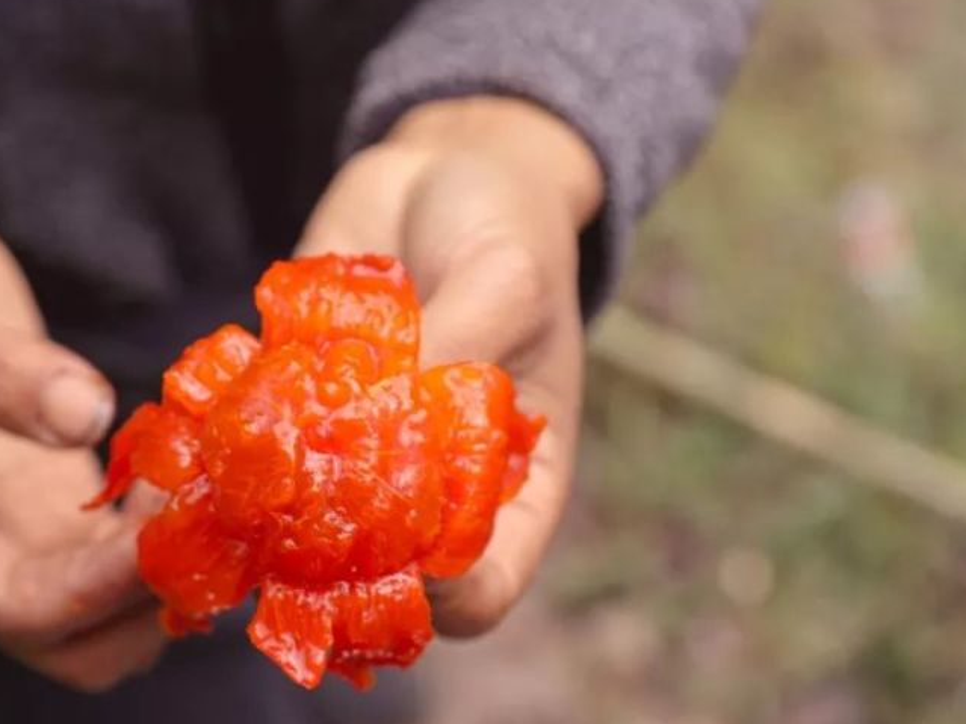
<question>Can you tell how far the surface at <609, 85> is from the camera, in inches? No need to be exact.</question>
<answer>25 inches</answer>
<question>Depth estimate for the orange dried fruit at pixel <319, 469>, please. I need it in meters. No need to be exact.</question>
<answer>0.54 meters</answer>
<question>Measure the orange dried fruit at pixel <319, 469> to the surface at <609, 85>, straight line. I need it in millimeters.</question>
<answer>173 millimeters</answer>
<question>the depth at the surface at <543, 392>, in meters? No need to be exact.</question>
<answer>0.61 meters</answer>
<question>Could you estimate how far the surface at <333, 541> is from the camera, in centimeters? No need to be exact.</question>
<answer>54 centimeters</answer>
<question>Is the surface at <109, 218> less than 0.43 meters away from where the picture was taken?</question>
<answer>no</answer>
